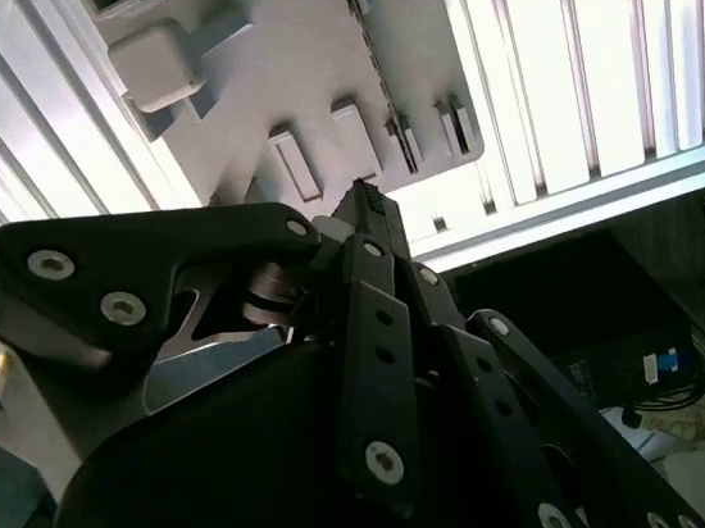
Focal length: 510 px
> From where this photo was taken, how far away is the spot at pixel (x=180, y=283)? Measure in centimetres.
9.3 cm
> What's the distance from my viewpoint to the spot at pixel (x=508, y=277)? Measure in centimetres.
134.5 cm
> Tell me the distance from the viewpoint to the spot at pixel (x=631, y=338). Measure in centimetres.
106.5 cm
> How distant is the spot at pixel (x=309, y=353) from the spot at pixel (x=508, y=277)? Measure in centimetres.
132.2 cm
